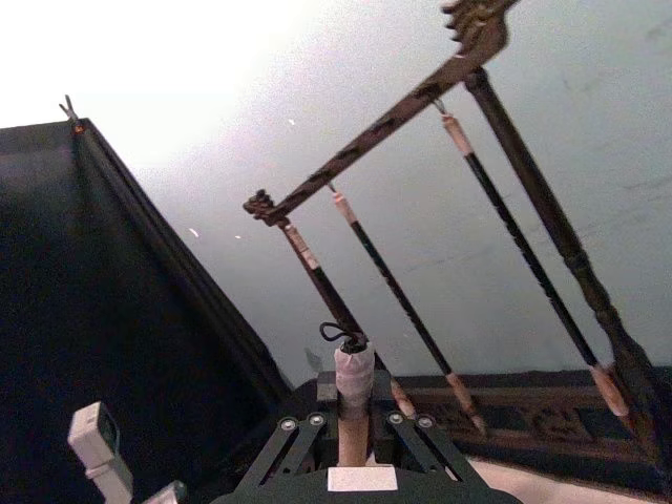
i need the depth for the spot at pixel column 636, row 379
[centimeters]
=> 24.9 cm
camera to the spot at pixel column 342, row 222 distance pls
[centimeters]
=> 62.2 cm
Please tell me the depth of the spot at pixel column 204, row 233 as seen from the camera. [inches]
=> 38.5 in
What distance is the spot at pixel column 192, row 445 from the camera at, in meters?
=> 0.951 m
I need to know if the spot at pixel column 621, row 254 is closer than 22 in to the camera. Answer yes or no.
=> Yes
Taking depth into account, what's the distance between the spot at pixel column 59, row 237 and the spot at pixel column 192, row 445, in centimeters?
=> 57.0 cm
